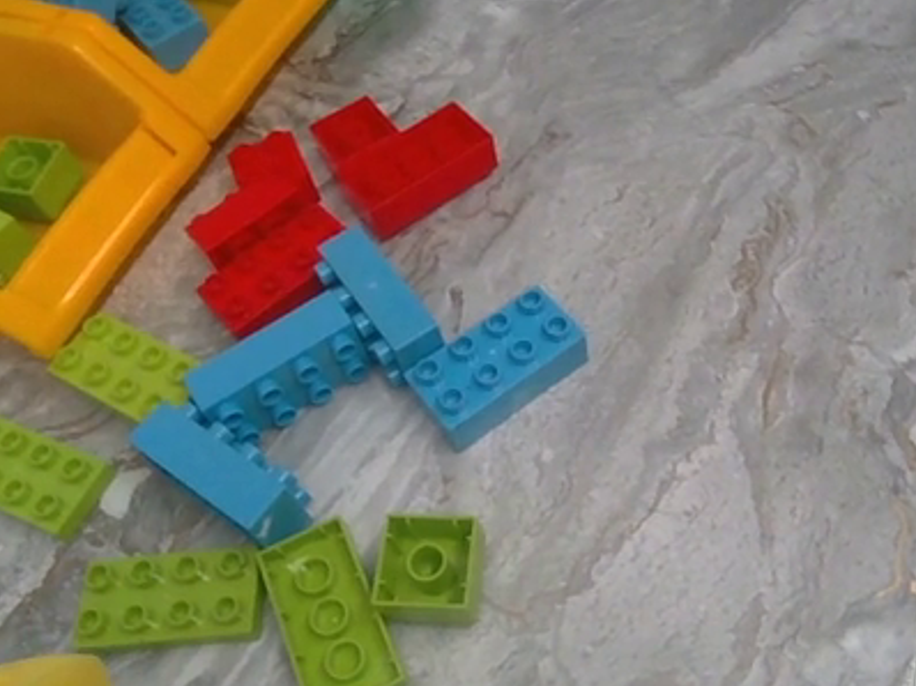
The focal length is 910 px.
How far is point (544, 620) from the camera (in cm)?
30.5
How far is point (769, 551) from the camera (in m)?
0.31
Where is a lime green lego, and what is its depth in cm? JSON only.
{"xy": [178, 597], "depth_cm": 31.1}
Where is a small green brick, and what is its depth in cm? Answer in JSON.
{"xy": [429, 574], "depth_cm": 30.8}
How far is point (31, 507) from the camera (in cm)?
32.9
